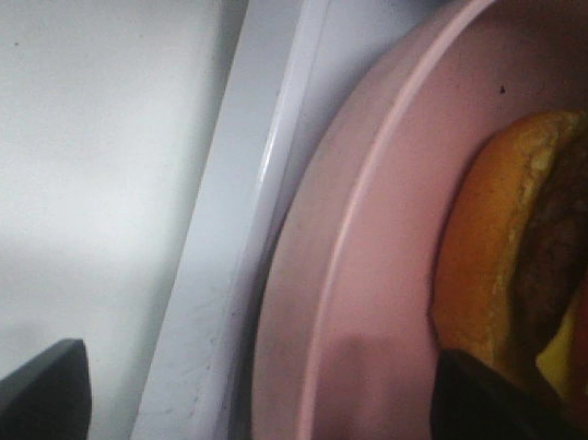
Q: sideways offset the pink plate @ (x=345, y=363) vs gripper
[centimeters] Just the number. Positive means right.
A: 2.3
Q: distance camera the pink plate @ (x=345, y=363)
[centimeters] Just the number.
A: 15.6
